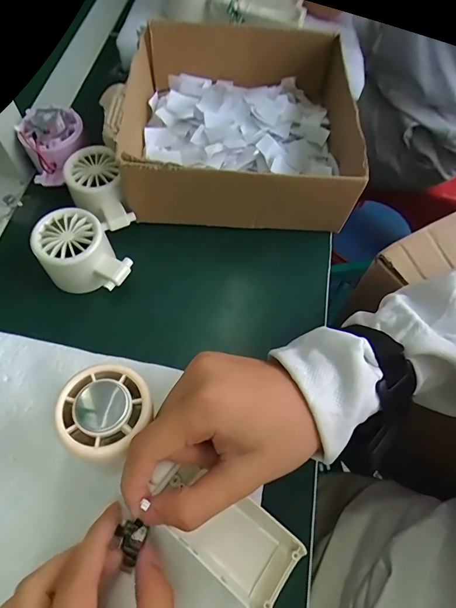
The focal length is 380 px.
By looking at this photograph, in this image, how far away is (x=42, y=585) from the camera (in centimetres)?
18.9

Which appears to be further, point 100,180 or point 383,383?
point 100,180

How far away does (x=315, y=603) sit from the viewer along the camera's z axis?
0.335m

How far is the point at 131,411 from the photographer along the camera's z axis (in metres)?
0.231

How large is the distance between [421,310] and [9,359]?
0.993 ft

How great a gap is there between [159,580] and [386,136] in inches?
27.04

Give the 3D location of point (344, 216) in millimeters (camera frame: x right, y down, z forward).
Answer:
(103, -77, 337)

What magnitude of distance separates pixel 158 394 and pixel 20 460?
0.100m

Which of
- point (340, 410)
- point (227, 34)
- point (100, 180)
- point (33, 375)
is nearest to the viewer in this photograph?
point (340, 410)

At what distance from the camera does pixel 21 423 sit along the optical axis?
268 millimetres

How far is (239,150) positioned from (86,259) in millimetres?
181

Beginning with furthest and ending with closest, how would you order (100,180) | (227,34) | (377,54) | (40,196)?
(377,54), (227,34), (40,196), (100,180)

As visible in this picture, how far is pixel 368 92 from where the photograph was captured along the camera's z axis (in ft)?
2.071

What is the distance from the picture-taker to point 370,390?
233mm

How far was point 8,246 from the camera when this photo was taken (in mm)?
339

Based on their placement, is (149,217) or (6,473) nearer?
(6,473)

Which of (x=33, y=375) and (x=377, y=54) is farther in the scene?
(x=377, y=54)

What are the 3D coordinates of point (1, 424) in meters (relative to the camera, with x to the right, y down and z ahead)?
(-0.158, 0.084, 0.267)

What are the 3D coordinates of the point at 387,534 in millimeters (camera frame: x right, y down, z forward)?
(150, 216, 359)

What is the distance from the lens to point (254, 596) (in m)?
0.210

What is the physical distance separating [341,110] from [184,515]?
36.1 cm

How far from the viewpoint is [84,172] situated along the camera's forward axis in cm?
32.8

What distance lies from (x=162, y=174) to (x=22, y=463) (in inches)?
9.01
